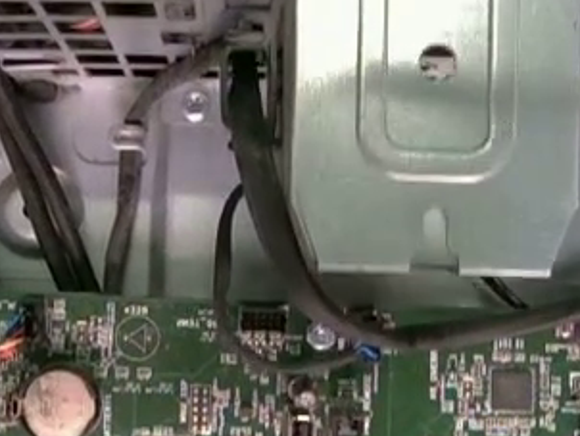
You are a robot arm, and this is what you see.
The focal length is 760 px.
Estimate the distance between the camera and the point at (179, 106). [inches] No need to be exact.
9 in.
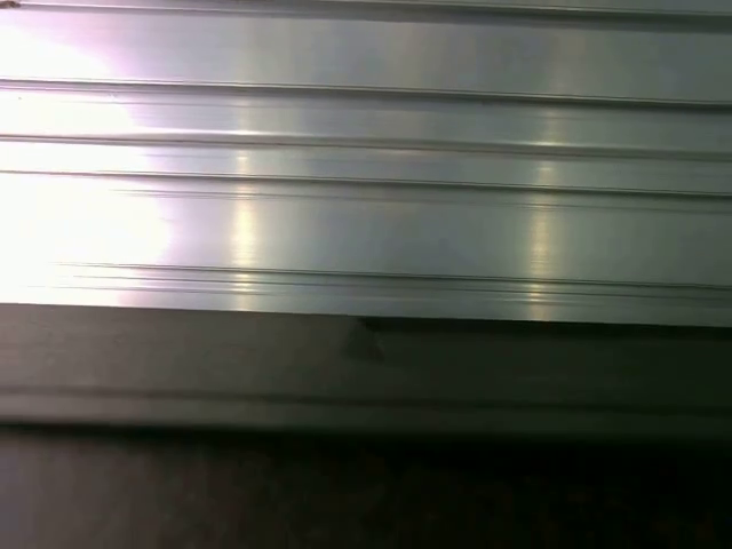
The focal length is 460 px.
Estimate the distance between the camera and the point at (188, 220). [inches] No need to be exact.
9 in.
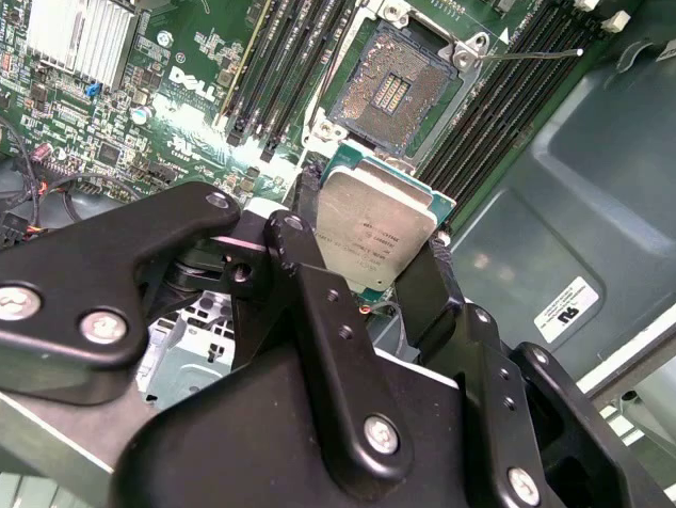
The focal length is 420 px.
Estimate the distance between the camera and the point at (180, 136). [inches] No need to be exact.
10 in.
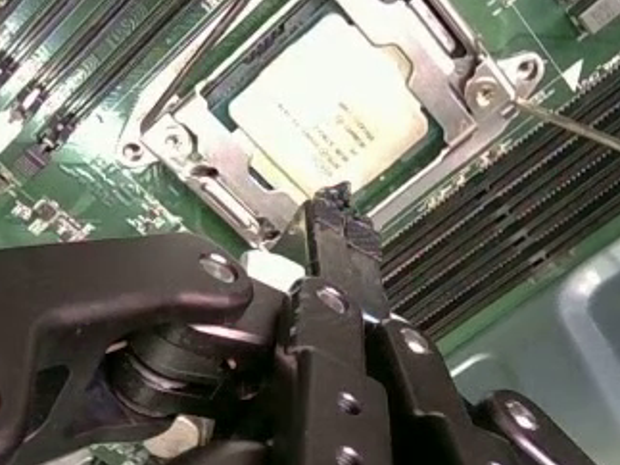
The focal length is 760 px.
Estimate the distance between the camera and the point at (277, 160). [inches] No need to be exact.
8 in.
